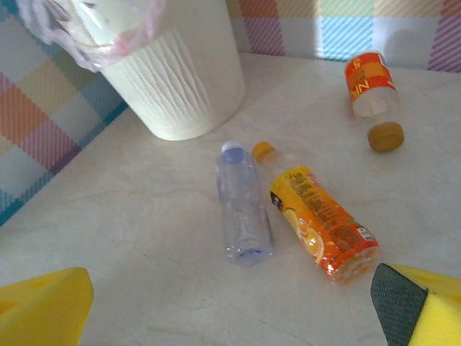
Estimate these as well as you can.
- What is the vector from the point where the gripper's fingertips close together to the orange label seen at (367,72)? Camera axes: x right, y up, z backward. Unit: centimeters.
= (19.5, 17.7, -30.1)
